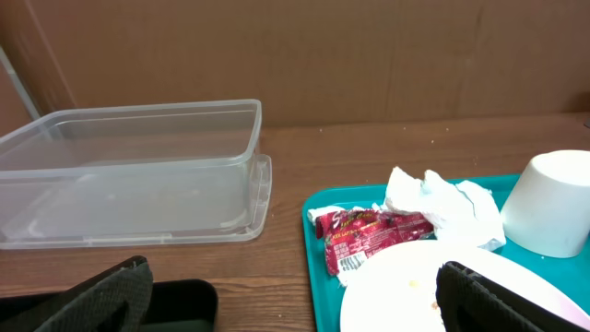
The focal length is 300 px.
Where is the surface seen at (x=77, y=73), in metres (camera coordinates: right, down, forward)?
(-0.423, -0.182, 0.572)

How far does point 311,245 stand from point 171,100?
1.465 feet

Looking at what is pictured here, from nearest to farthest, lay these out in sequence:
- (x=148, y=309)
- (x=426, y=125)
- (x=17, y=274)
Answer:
(x=148, y=309) → (x=17, y=274) → (x=426, y=125)

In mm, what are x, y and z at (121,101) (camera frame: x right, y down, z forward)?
(-356, -133, 603)

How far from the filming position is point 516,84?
0.579 metres

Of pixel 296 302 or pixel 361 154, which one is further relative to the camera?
pixel 361 154

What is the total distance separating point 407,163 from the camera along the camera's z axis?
47.3 centimetres

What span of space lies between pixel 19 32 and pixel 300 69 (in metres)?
0.509

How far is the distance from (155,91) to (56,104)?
21.2cm

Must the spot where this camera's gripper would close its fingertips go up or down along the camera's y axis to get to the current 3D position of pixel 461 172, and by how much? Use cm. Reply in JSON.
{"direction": "up", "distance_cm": 2.6}

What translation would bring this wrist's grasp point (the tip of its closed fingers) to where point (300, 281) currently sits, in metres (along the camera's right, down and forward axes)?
(0.005, 0.077, 0.195)

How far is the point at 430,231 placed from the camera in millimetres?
304

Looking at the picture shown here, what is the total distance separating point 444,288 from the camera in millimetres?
92

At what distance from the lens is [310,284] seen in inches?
11.33

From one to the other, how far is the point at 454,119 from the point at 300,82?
0.326 metres

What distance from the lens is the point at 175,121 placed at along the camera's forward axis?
440 mm

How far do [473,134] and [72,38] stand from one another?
75.7 cm

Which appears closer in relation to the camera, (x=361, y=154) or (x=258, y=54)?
(x=361, y=154)

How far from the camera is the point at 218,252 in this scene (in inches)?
12.94

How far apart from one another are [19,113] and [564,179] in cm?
85.3

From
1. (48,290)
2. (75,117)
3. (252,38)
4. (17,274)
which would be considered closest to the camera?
(48,290)

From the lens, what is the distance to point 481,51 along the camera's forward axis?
547 mm

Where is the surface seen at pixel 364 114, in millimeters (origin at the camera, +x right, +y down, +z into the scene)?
(138, -107, 611)

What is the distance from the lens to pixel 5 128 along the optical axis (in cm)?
54.6

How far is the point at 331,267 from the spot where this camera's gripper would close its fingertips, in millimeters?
203

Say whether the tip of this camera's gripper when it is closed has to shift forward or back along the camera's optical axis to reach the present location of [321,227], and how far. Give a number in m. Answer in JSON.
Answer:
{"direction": "forward", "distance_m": 0.210}

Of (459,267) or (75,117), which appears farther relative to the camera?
(75,117)
